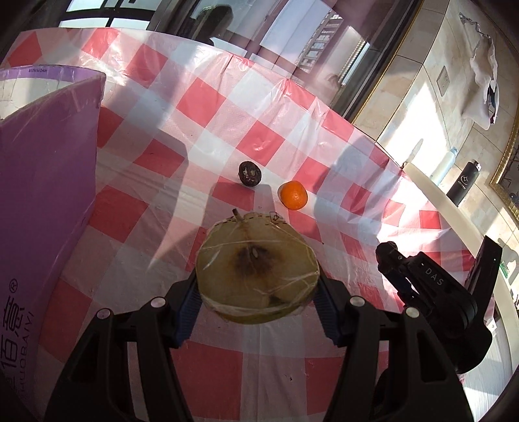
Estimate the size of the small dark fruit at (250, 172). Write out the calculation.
True size: about 3.7 cm
Endpoints: (250, 161), (250, 186)
Apparent size = 186 - 161 = 25 px
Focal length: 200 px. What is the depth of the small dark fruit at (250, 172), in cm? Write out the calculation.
Depth = focal length * true size / apparent size = 200 * 3.7 / 25 = 29.6 cm
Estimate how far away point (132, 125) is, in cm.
22.0
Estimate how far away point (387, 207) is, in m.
0.363
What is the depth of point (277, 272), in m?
0.093
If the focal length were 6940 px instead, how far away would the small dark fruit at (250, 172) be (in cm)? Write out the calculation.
Depth = focal length * true size / apparent size = 6940 * 3.7 / 25 = 1027.1 cm
